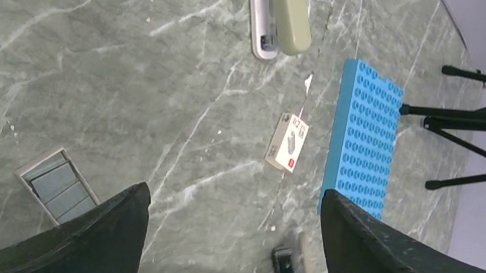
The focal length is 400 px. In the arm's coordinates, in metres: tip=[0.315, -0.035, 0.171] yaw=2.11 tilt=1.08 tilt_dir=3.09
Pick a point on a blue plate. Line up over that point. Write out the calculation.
Blue plate: at (362, 139)
Where the gripper would land: (69, 161)
Gap right in the picture ~ 0.344 m
Gap up in the picture ~ 0.006 m
Picture right, in the arm's axes = (cos(yaw), sin(yaw)) = (cos(2.11), sin(2.11)) = (-0.513, 0.858)
Picture up, in the arm's axes = (-sin(yaw), cos(yaw)) = (-0.858, -0.513)
Move = gap right * picture right + gap up * picture up = 0.344 * (-0.513, 0.858) + 0.006 * (-0.858, -0.513) = (-0.182, 0.292) m
New position = tip + move = (0.315, -0.035) + (-0.182, 0.292) = (0.133, 0.257) m
Length of the move = sqrt((-0.182)**2 + 0.292**2) = 0.344 m
Lined up to begin with (within 0.02 m)? 0.344 >= 0.02, so no
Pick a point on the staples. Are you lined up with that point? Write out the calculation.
Staples: at (54, 184)
Where the gripper would land: (69, 161)
Gap right in the picture ~ -0.010 m
Gap up in the picture ~ -0.015 m
Picture right, in the arm's axes = (cos(yaw), sin(yaw)) = (cos(2.11), sin(2.11)) = (-0.513, 0.858)
Picture up, in the arm's axes = (-sin(yaw), cos(yaw)) = (-0.858, -0.513)
Move = gap right * picture right + gap up * picture up = -0.010 * (-0.513, 0.858) + (-0.015) * (-0.858, -0.513) = (0.018, -0.001) m
New position = tip + move = (0.315, -0.035) + (0.018, -0.001) = (0.333, -0.036) m
Length of the move = sqrt(0.018**2 + (-0.001)**2) = 0.018 m
Lined up (within 0.02 m)? 0.018 < 0.02, so yes
